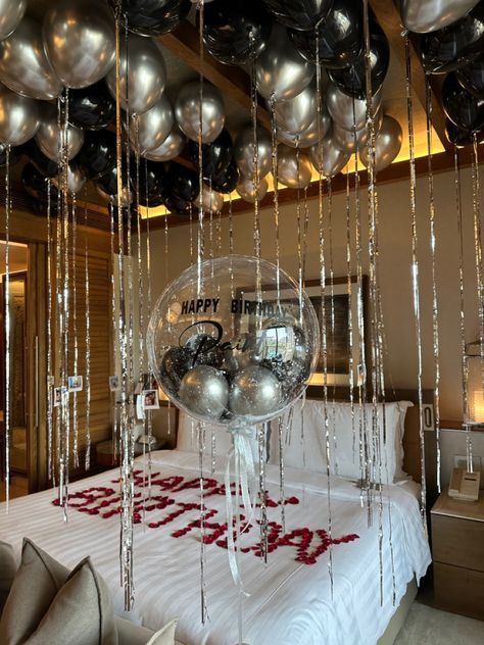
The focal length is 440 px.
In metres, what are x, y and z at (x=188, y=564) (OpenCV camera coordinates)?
(-0.21, 0.97, 1.73)

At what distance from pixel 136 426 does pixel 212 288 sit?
9.69ft

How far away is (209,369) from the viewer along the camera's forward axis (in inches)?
45.3

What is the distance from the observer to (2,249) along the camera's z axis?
4105mm

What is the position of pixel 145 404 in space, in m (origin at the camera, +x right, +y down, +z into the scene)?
(-0.65, 0.55, 2.92)

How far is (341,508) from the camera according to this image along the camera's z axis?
2281 millimetres

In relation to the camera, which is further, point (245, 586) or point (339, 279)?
point (339, 279)

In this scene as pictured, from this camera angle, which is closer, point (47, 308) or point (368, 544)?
point (368, 544)

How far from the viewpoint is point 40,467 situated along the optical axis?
3549 mm

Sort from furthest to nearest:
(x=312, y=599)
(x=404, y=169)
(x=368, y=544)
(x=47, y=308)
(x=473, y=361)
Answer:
(x=47, y=308)
(x=404, y=169)
(x=473, y=361)
(x=368, y=544)
(x=312, y=599)

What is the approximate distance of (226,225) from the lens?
372 cm

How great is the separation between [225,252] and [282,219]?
0.56 meters

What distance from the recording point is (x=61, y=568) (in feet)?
4.17

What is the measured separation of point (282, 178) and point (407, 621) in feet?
8.11

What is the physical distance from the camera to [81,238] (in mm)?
4008

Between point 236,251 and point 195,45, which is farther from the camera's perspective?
point 236,251

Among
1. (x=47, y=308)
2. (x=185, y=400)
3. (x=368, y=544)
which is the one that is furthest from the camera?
(x=47, y=308)

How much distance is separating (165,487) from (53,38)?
7.77ft

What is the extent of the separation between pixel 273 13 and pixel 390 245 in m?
2.05

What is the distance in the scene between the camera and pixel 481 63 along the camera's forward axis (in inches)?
57.3

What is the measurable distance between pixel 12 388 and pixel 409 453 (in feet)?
11.6

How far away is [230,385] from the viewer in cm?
116

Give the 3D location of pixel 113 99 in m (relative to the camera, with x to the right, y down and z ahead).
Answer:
(-0.52, -0.90, 1.75)
